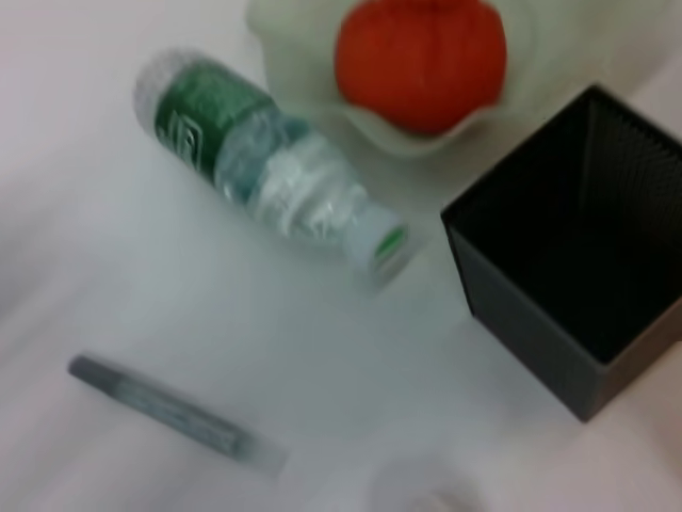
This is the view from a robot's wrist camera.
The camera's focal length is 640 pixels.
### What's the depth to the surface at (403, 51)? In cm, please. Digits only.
32

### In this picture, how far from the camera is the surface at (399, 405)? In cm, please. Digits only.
30

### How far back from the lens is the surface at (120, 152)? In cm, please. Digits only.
42

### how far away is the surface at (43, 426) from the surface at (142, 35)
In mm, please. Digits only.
271

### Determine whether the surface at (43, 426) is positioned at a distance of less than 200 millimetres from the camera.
No

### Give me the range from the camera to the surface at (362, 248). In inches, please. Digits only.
12

